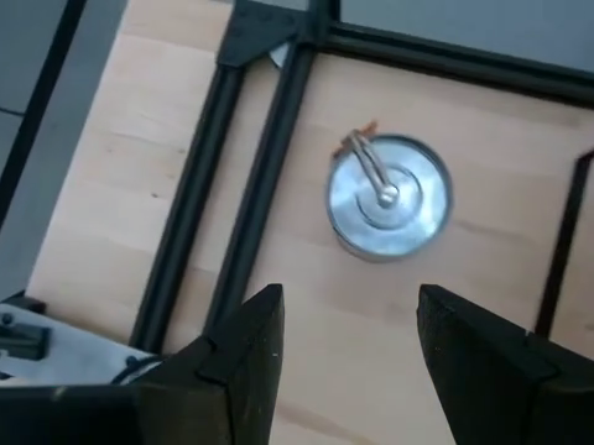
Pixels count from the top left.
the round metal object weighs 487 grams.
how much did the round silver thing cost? can't tell from a photo
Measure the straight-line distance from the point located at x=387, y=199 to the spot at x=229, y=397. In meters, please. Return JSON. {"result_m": 0.190}
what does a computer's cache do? it keeps recently or often used data close at hand so it can be fetched faster.
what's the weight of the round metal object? it weighs 487 grams.
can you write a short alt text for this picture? a black gripper above a light wooden surface with a round silver metal object and black bars on it.
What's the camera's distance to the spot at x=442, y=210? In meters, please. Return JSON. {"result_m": 0.237}
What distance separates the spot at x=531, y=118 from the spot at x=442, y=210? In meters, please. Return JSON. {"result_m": 0.150}
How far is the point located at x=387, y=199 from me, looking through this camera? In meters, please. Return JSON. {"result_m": 0.236}
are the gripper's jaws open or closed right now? they're open, with a clear gap between them.
